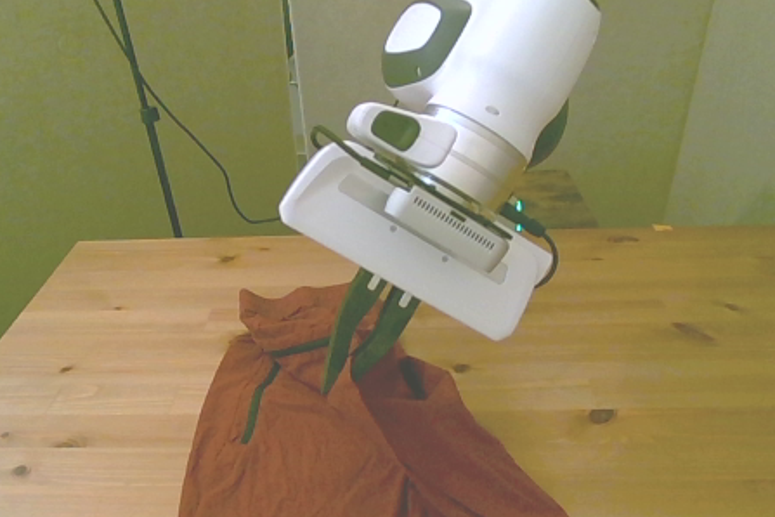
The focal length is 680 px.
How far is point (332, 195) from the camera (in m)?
0.483
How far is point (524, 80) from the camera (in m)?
0.465
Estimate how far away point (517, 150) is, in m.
0.483
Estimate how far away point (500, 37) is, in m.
0.467
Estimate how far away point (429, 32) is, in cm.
51.2
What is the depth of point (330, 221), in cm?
48.6
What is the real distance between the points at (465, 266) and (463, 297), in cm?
2.4
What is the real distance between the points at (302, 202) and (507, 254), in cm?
15.8
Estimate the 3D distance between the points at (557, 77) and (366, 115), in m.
0.136
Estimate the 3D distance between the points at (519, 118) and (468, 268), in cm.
11.3
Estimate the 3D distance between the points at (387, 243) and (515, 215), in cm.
10.4
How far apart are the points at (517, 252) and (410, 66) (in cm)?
16.5
